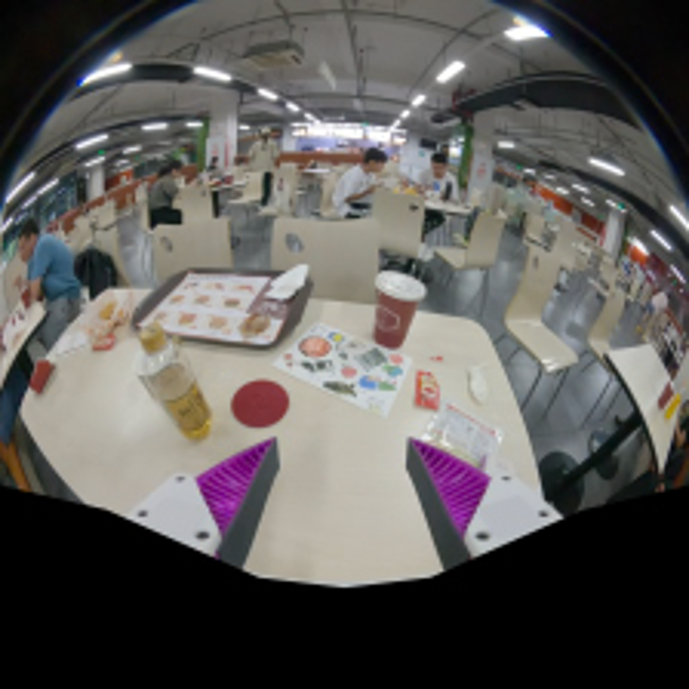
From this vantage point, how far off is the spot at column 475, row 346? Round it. roughly 54 centimetres
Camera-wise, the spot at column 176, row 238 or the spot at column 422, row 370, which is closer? the spot at column 422, row 370
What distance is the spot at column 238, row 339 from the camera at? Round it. roughly 48 centimetres
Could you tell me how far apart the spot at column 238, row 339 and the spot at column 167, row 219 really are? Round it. roughly 241 centimetres
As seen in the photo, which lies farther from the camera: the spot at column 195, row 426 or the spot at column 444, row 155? the spot at column 444, row 155
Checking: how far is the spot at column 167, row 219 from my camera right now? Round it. roughly 194 centimetres
